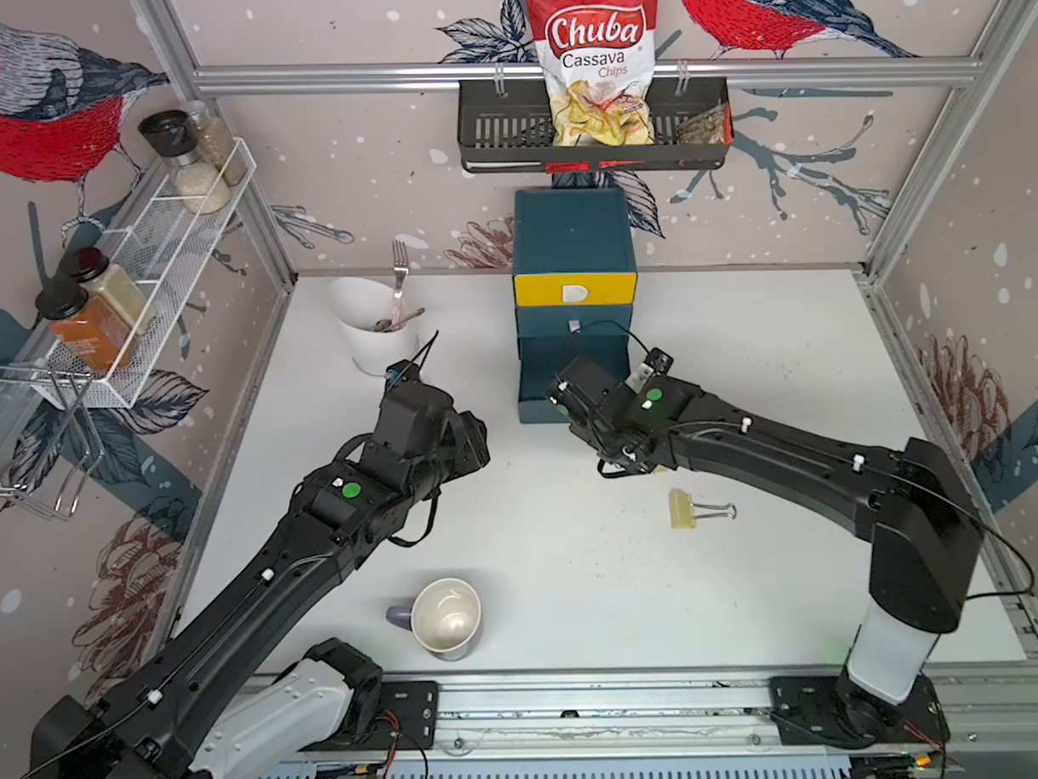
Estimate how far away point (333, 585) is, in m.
0.51
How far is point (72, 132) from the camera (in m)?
0.75
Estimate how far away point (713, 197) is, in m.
1.18
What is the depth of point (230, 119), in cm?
101.4
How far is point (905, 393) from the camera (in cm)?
104.6
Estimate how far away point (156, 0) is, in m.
0.84
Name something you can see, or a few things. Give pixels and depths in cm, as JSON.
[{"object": "yellow top drawer", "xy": [578, 289], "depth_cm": 93.7}, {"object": "teal middle drawer", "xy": [607, 319], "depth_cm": 100.7}, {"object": "metal fork", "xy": [400, 253], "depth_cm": 104.3}, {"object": "clear spice jar", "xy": [217, 146], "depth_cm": 86.6}, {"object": "orange spice jar", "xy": [98, 338], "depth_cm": 65.4}, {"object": "white wire spice rack", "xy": [168, 241], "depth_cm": 84.2}]
